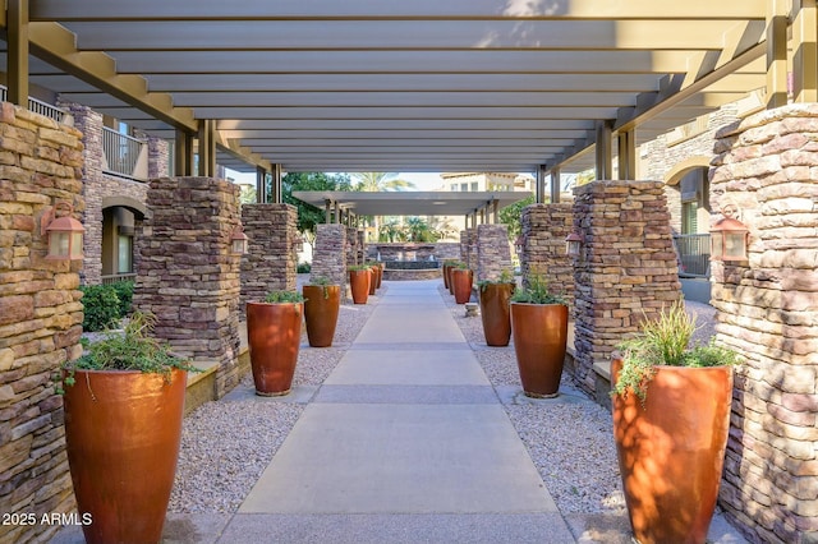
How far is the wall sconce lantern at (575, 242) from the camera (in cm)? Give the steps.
Opposite edges: (573, 229), (573, 257)
Actual size ≈ 29.9 cm
Apparent size = 257 - 229 = 28 px
Focal length ≈ 600 px
Distance from the camera = focal length * actual size / apparent size = 600 * 29.9 / 28 = 640.7 cm
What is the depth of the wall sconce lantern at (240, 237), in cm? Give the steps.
Opposite edges: (240, 223), (239, 255)
Actual size ≈ 34.2 cm
Apparent size = sqrt((240 - 239)^2 + (255 - 223)^2) = 32 px
Distance from the camera = focal length * actual size / apparent size = 600 * 34.2 / 32 = 641.2 cm
